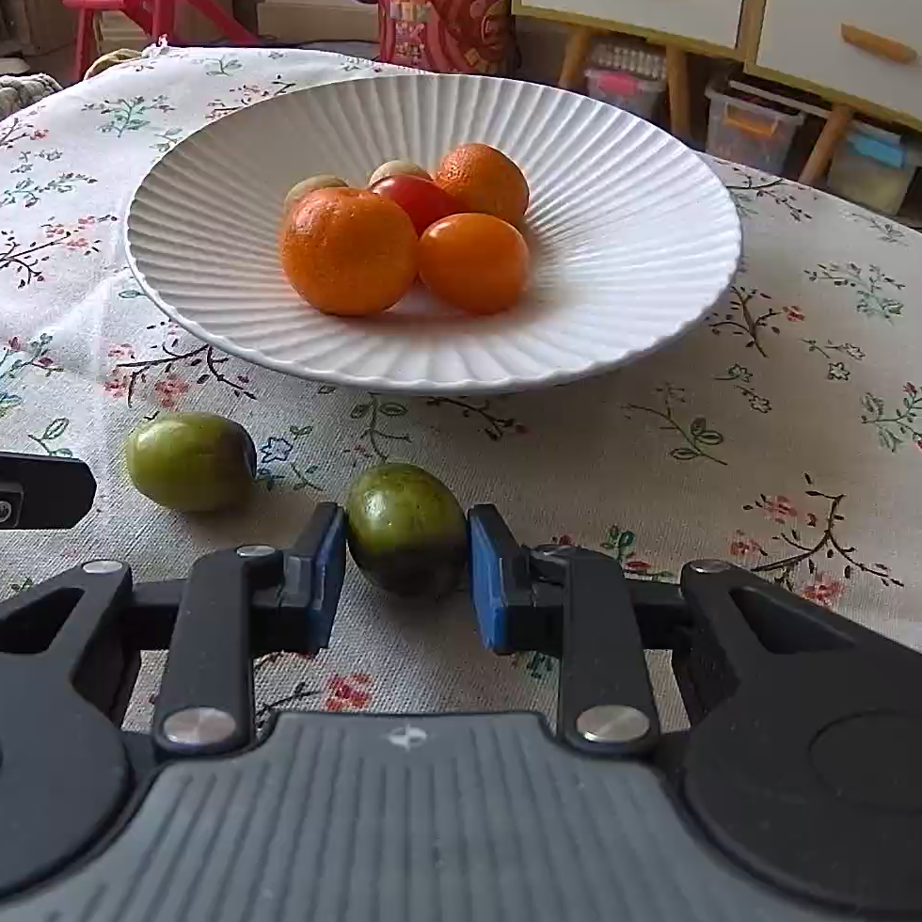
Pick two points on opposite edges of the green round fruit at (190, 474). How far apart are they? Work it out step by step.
Physical span ≈ 2.5 cm
Edge pixels: (190, 412), (190, 512)
Apparent span = 512 - 412 = 100 px
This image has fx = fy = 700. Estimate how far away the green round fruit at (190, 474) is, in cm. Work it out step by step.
Distance = focal length · physical span / apparent span = 700 · 2.5 / 100 = 17.5 cm
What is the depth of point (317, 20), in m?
1.505
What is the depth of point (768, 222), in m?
0.294
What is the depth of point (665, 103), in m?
1.068
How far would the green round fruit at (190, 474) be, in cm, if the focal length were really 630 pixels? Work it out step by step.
Distance = focal length · physical span / apparent span = 630 · 2.5 / 100 = 15.8 cm
